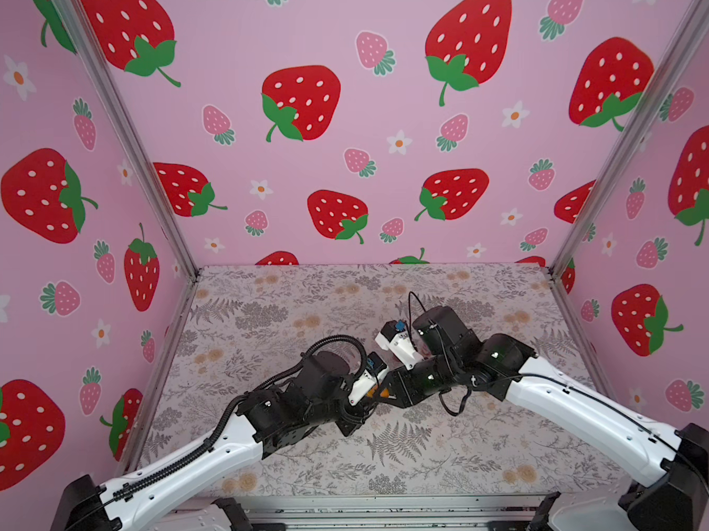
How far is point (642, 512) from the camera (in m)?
0.442
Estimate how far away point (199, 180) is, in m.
1.028
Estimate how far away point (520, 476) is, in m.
0.838
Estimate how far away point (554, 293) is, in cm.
121.3
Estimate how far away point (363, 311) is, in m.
1.134
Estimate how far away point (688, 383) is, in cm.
77.8
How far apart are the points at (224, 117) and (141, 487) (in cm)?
80.9
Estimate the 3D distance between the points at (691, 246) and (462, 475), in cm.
66.5
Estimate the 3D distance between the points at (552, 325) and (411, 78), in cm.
76.0
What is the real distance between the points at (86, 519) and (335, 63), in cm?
89.5
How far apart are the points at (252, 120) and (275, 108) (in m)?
0.068
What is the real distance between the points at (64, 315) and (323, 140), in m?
0.676
